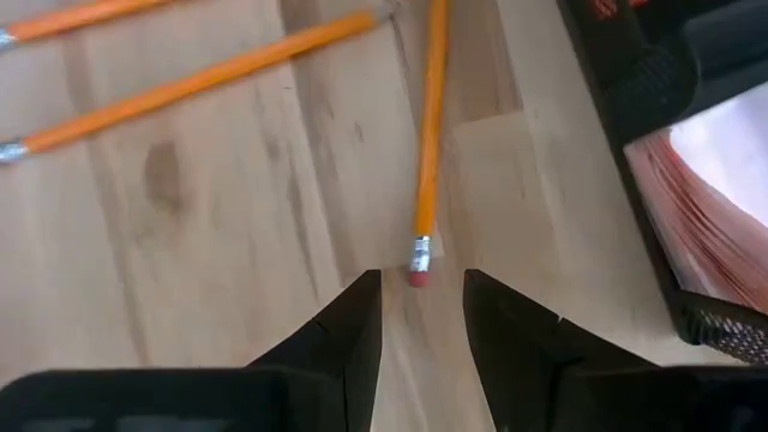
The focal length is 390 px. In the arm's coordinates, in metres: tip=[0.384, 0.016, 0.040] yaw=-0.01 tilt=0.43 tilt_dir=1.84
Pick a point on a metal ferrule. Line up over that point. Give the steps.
Metal ferrule: pixel (423, 246)
Spot straight below the gripper: (432, 269)
Offset right in the image ≈ -0.004 m
Offset up in the image ≈ 0.009 m
Image right, in the arm's axes = (cos(yaw), sin(yaw)) = (cos(-0.01), sin(-0.01)) = (1.000, -0.010)
Image up, in the arm's axes = (-sin(yaw), cos(yaw)) = (0.010, 1.000)
Move = offset right × image right + offset up × image up = -0.004 × (1.000, -0.010) + 0.009 × (0.010, 1.000) = (-0.004, 0.009) m
New position = tip + move = (0.384, 0.016) + (-0.004, 0.009) = (0.380, 0.025) m
Distance to move = √((-0.004)² + 0.009²) = 0.010 m
Lined up to begin with (within 0.02 m)? 0.010 < 0.02, so yes
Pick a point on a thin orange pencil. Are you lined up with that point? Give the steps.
Thin orange pencil: pixel (36, 25)
Spot straight below the gripper: (432, 269)
Offset right in the image ≈ -0.169 m
Offset up in the image ≈ 0.102 m
Image right, in the arm's axes = (cos(yaw), sin(yaw)) = (cos(-0.01), sin(-0.01)) = (1.000, -0.010)
Image up, in the arm's axes = (-sin(yaw), cos(yaw)) = (0.010, 1.000)
Move = offset right × image right + offset up × image up = -0.169 × (1.000, -0.010) + 0.102 × (0.010, 1.000) = (-0.168, 0.104) m
New position = tip + move = (0.384, 0.016) + (-0.168, 0.104) = (0.216, 0.120) m
Distance to move = √((-0.168)² + 0.104²) = 0.198 m
Lined up (within 0.02 m)? 0.198 ≥ 0.02, so no
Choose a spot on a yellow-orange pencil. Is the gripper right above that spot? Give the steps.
Yellow-orange pencil: pixel (438, 35)
Spot straight below the gripper: (432, 269)
Offset right in the image ≈ 0.002 m
Offset up in the image ≈ 0.092 m
Image right, in the arm's axes = (cos(yaw), sin(yaw)) = (cos(-0.01), sin(-0.01)) = (1.000, -0.010)
Image up, in the arm's axes = (-sin(yaw), cos(yaw)) = (0.010, 1.000)
Move = offset right × image right + offset up × image up = 0.002 × (1.000, -0.010) + 0.092 × (0.010, 1.000) = (0.003, 0.092) m
New position = tip + move = (0.384, 0.016) + (0.003, 0.092) = (0.387, 0.108) m
Distance to move = √(0.003² + 0.092²) = 0.092 m
Lined up (within 0.02 m)? 0.092 ≥ 0.02, so no
